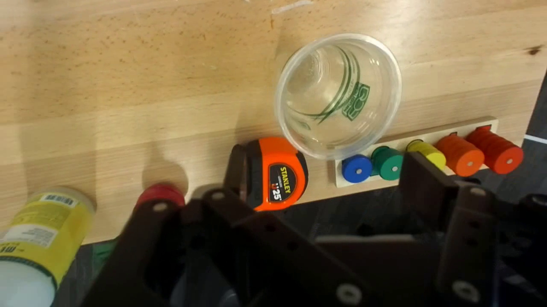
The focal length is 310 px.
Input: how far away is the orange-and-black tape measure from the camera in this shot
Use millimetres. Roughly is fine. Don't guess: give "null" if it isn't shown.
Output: 330 millimetres
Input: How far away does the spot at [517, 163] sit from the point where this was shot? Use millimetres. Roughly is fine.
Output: 406 millimetres
